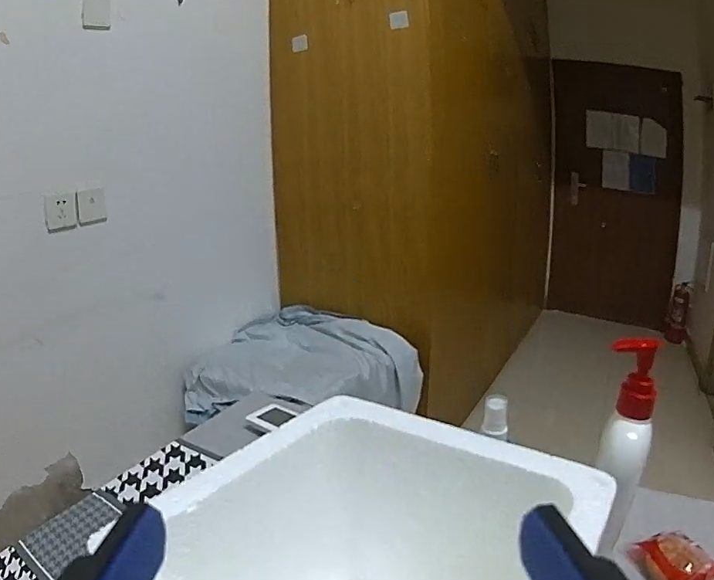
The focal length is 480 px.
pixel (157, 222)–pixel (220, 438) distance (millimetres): 878
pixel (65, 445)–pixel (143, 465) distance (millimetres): 761
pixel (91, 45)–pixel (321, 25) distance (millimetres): 737
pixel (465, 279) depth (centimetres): 172
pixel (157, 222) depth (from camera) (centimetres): 122
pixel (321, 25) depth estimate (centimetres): 139
